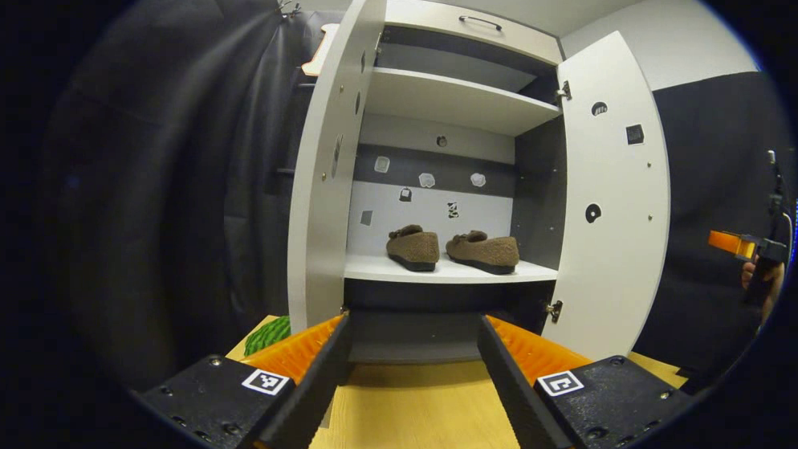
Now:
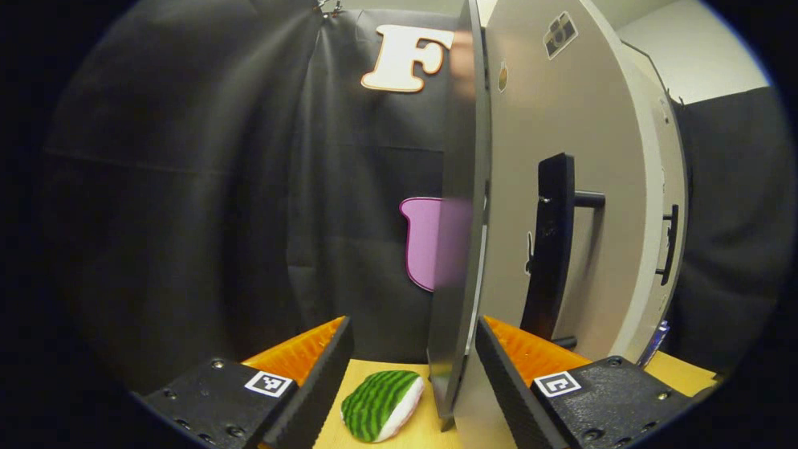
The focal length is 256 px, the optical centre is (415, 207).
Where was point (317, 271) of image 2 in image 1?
[248, 224]
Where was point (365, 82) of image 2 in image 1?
[303, 69]
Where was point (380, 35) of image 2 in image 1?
[322, 32]
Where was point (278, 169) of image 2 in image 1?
[226, 136]
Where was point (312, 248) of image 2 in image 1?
[246, 203]
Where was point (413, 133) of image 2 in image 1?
hidden
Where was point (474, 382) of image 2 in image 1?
[334, 296]
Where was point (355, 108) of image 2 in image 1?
[292, 91]
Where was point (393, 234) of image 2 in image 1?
hidden
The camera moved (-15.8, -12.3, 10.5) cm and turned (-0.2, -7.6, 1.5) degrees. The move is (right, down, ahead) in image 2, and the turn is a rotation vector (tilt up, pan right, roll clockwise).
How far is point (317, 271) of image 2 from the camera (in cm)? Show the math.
Same point in image 1: (248, 224)
Lens distortion: too large to triangulate
Depth by eye ≈ 62.1 cm
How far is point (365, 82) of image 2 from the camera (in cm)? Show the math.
Same point in image 1: (303, 69)
Lens distortion: too large to triangulate
Depth by eye ≈ 65.1 cm
